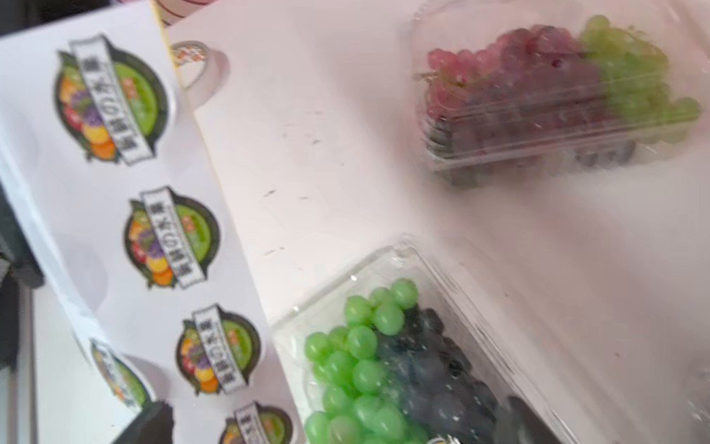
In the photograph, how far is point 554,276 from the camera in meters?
0.342

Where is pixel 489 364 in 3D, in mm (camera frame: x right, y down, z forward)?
(87, 84, 324)

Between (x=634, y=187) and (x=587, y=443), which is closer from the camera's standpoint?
(x=587, y=443)

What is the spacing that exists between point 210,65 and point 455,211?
0.322 meters

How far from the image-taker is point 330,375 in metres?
0.296

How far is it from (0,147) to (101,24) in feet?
0.091

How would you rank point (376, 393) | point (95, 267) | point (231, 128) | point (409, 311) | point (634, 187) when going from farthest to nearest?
point (231, 128), point (634, 187), point (409, 311), point (376, 393), point (95, 267)

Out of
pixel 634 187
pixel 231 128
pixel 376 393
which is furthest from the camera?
pixel 231 128

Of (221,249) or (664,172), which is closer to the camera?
(221,249)

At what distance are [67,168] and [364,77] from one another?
16.36 inches

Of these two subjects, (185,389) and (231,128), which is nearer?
(185,389)

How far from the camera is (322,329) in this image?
0.321 meters

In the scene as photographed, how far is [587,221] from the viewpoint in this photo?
35.5 cm

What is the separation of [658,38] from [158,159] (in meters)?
0.390

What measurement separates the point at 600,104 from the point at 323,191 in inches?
8.94

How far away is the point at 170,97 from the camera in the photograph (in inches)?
3.32

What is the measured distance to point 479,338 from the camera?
333 millimetres

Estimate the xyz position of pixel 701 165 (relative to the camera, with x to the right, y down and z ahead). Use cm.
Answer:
(25.8, -4.2, 35.7)

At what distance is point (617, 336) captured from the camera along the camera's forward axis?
0.317 meters

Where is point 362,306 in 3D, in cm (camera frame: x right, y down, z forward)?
(0.4, 4.7, 30.5)

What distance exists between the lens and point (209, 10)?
23.36 inches

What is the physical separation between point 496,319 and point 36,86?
0.313 meters

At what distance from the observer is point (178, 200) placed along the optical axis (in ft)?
0.303
